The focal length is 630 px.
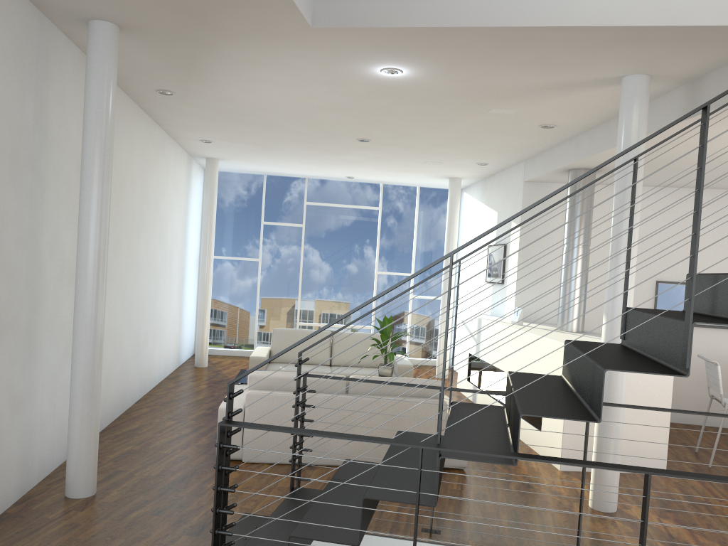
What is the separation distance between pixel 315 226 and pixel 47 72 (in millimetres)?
5293

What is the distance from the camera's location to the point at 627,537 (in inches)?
125

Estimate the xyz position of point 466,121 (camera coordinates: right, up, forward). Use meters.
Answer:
(0.76, 1.25, 4.72)

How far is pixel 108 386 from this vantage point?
454 centimetres

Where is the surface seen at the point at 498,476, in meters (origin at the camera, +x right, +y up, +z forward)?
(0.85, -1.19, 3.99)

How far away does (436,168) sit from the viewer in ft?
22.6

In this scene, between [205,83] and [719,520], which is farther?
[205,83]

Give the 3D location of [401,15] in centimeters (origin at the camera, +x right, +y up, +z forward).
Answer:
(18, 128, 296)

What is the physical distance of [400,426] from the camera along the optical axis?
4012 mm

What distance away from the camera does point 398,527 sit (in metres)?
3.10

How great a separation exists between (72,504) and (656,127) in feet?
12.7

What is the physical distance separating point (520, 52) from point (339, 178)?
508cm

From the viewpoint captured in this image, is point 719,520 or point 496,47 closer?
point 496,47

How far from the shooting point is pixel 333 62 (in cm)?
355

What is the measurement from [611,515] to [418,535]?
46.2 inches

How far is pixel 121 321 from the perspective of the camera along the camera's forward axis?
477cm

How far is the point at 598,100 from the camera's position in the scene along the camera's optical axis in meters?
3.95

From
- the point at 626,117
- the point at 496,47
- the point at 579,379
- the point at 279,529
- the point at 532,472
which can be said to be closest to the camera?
the point at 579,379

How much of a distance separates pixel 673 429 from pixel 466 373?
1990 millimetres

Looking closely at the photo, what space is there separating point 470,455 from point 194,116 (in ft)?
13.1

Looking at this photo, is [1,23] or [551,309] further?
[551,309]

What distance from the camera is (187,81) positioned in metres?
4.11

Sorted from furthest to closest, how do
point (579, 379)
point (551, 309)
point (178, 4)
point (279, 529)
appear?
point (551, 309)
point (178, 4)
point (279, 529)
point (579, 379)
